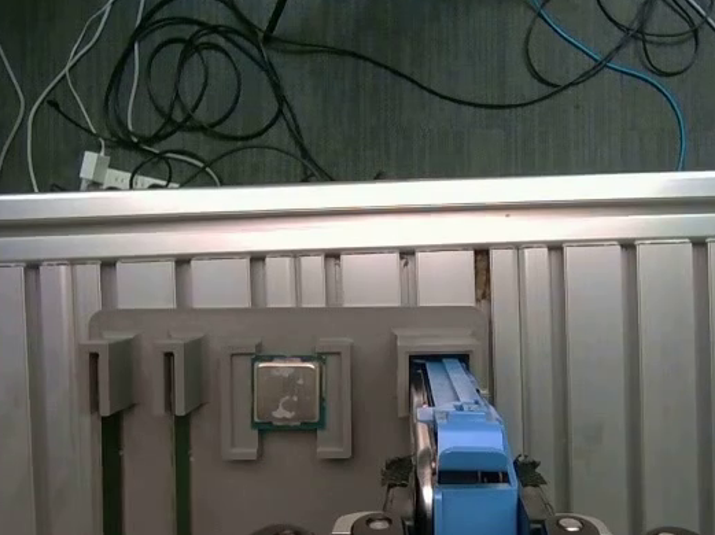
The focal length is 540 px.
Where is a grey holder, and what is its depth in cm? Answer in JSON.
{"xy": [352, 331], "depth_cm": 28.2}
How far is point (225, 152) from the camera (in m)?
1.12
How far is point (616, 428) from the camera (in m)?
0.29
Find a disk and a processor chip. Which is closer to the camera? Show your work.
Disk: pixel (471, 517), depth ≈ 12.7 cm
Processor chip: pixel (287, 393), depth ≈ 27.0 cm
Comparison: 12.7 < 27.0
Answer: disk
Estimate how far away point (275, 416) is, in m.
0.27
